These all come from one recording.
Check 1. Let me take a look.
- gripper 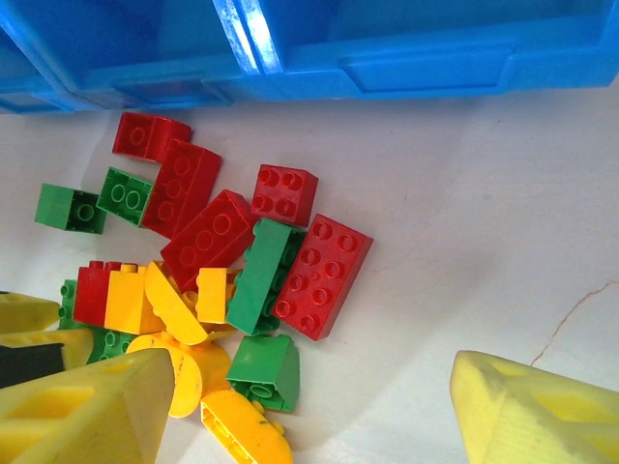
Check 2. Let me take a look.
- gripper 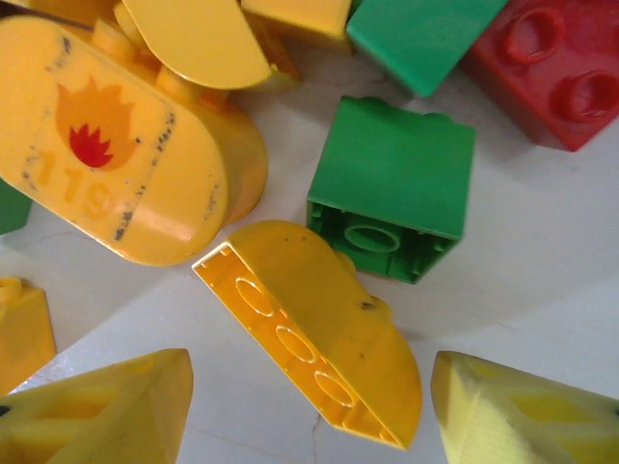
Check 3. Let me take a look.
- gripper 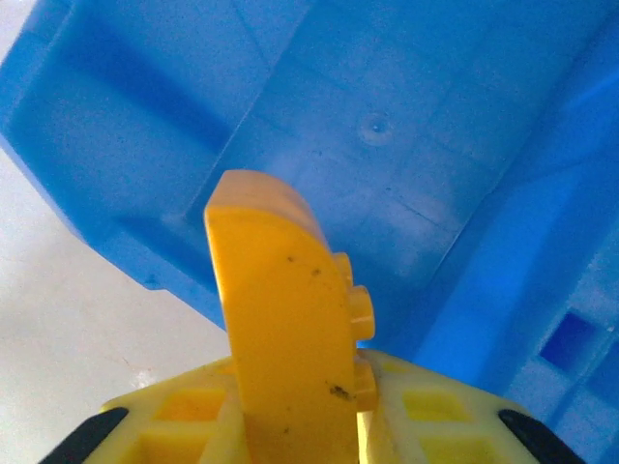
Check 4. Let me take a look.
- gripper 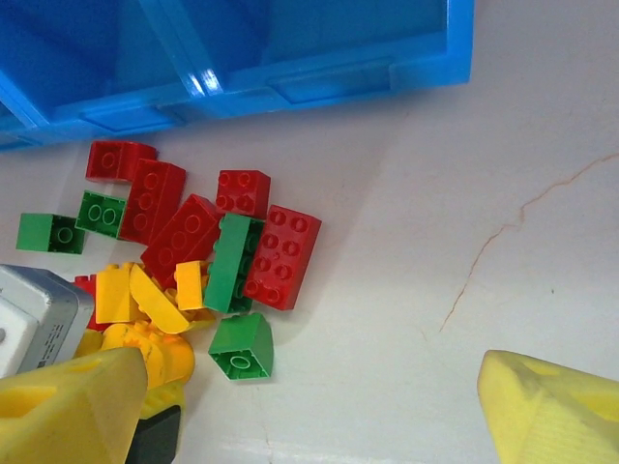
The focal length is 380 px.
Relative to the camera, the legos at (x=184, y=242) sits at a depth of 26.9 centimeters.
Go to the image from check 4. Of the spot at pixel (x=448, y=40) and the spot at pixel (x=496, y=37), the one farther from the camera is the spot at pixel (x=496, y=37).
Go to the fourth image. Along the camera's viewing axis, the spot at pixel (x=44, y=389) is 7.1 centimeters out.
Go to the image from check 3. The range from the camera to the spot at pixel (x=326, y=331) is 6.5 centimeters.
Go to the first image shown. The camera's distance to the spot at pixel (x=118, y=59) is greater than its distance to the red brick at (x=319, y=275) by 6.8 centimeters.
